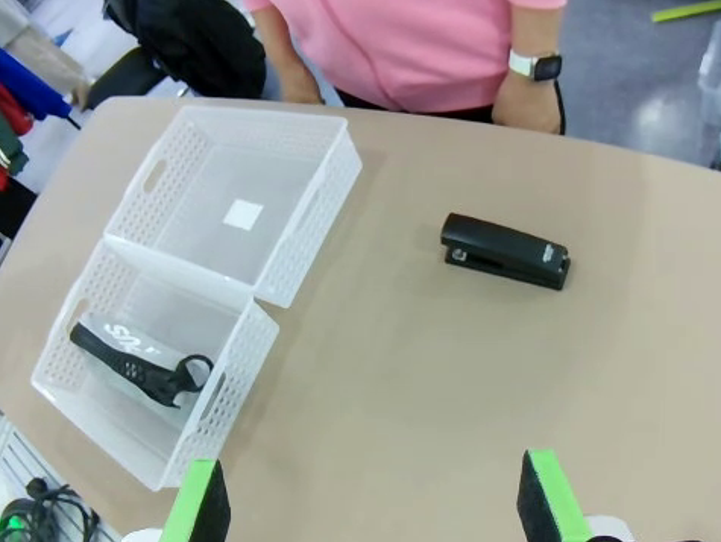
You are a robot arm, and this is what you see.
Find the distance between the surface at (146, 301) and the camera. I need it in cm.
68.4 cm

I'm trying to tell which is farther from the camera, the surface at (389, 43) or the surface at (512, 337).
the surface at (389, 43)

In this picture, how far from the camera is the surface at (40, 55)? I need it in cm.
227.7 cm

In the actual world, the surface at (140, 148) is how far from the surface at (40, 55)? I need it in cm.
206.4 cm

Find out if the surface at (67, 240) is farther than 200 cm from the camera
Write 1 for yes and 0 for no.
0

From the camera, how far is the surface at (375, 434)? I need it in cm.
48.8 cm

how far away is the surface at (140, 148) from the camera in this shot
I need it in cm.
86.3 cm

